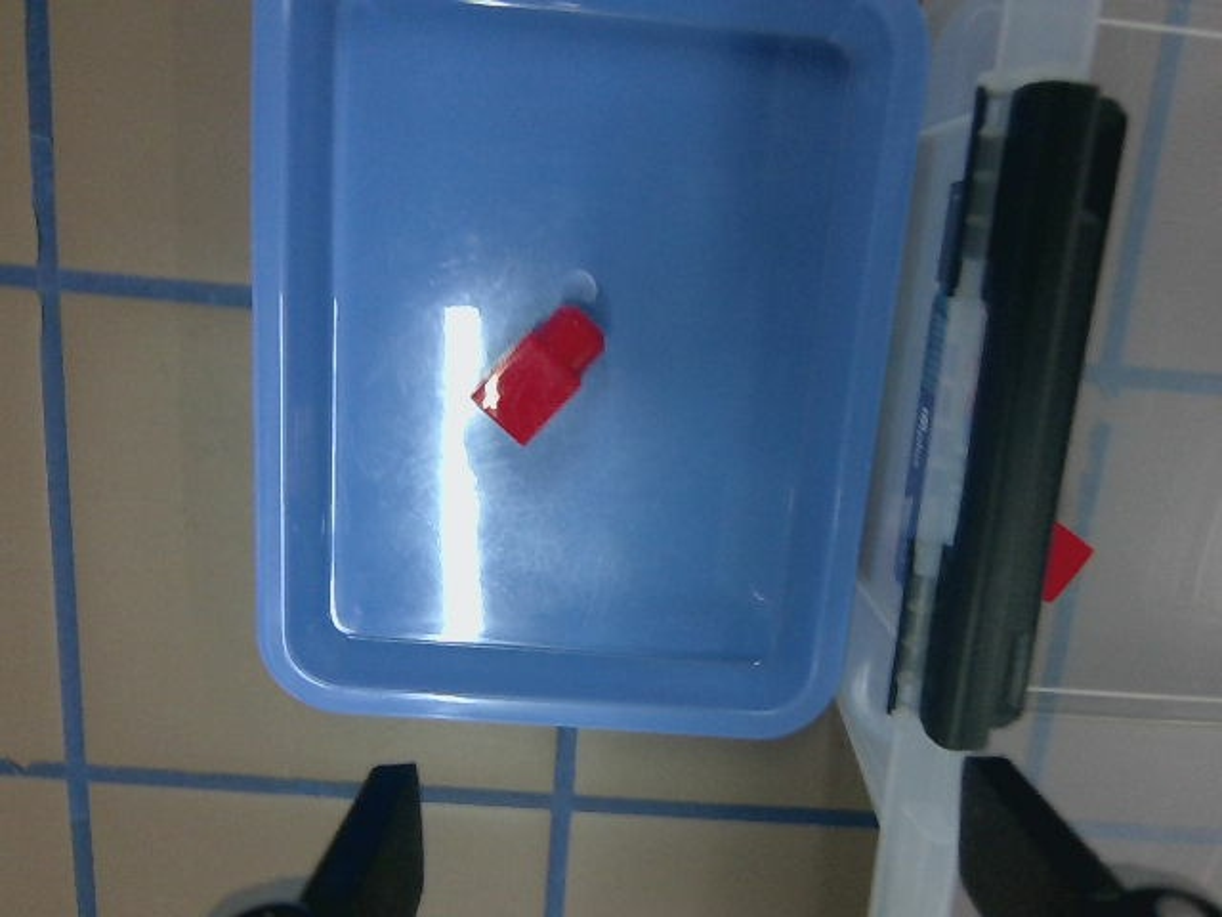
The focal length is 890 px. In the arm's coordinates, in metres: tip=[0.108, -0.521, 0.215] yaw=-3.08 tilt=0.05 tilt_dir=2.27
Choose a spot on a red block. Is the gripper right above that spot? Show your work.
Red block: pixel (531, 383)
Where the gripper would land: (632, 521)
Error right in the image: about -0.039 m
Error up in the image: about 0.060 m
Image right, in the arm's axes = (cos(yaw), sin(yaw)) = (cos(-3.08), sin(-3.08)) = (-0.998, -0.062)
Image up, in the arm's axes = (-sin(yaw), cos(yaw)) = (0.062, -0.998)
Move = error right * image right + error up * image up = -0.039 * (-0.998, -0.062) + 0.060 * (0.062, -0.998) = (0.043, -0.057) m
Target = tip + move = (0.108, -0.521) + (0.043, -0.057) = (0.151, -0.578) m
Length of the move = sqrt(0.043^2 + (-0.057)^2) = 0.071 m
Lined up (within 0.02 m)? 0.071 >= 0.02, so no
